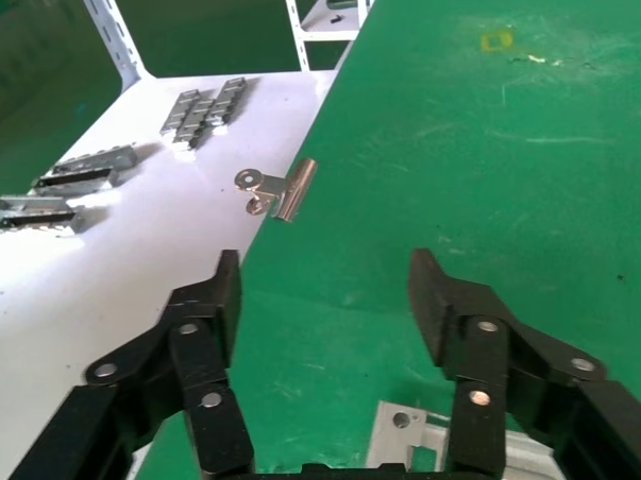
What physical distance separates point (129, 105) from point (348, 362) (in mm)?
706

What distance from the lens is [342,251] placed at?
343 millimetres

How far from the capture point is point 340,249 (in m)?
0.344

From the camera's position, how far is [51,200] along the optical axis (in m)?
0.601

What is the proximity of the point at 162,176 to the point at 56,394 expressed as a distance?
1.075 ft

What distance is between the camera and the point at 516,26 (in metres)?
0.518

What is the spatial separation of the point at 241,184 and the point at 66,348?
9.76 inches

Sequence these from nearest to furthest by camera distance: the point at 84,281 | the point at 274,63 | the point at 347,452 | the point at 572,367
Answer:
1. the point at 572,367
2. the point at 347,452
3. the point at 84,281
4. the point at 274,63

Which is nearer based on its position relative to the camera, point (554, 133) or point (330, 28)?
point (554, 133)

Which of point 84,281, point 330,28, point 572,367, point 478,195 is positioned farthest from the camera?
point 330,28

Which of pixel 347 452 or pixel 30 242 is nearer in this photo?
pixel 347 452

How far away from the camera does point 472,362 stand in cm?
10.6

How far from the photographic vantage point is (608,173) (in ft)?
1.160

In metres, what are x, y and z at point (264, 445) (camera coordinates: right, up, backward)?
(-0.031, -0.114, -0.252)

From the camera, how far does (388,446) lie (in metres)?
0.234

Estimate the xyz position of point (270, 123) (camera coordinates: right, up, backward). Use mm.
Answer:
(-74, 171, -679)

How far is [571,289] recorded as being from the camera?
0.293 meters

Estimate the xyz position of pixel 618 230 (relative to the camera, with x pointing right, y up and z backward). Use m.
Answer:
(0.197, 0.006, -0.317)

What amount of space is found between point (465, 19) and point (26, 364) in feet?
1.989

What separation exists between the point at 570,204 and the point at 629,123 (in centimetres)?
10.8

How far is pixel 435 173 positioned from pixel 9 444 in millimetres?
433

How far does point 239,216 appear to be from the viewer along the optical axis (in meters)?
0.552

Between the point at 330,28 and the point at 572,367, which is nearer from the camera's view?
the point at 572,367
